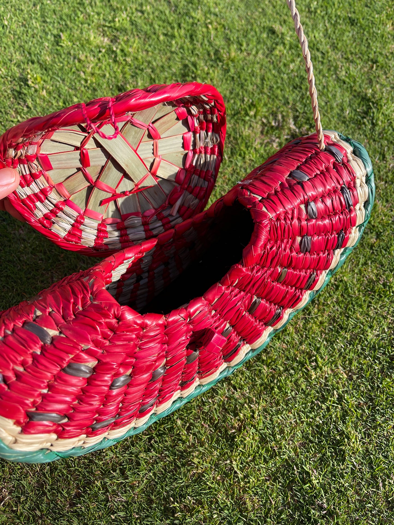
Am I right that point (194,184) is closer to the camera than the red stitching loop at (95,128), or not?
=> no
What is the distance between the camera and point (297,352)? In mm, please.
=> It's about 518 mm away.
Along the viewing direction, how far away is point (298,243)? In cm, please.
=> 39.3 cm from the camera.
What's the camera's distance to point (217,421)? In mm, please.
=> Maybe 484 mm.
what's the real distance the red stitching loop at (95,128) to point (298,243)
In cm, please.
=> About 17.2 cm.
